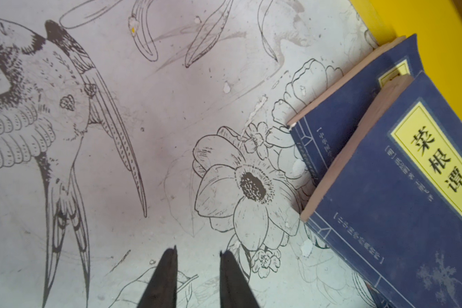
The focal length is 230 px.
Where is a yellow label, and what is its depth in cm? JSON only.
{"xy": [419, 135], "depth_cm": 16.8}
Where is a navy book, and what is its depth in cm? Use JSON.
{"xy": [414, 207], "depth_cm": 16.9}
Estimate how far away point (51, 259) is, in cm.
11.5
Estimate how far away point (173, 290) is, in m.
0.08
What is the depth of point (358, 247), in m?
0.16
